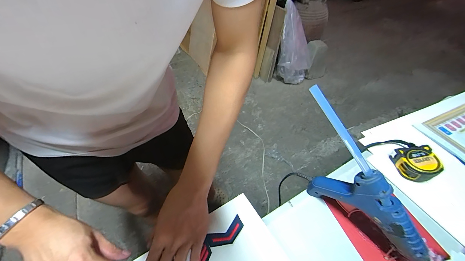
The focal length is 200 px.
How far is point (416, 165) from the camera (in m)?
0.379
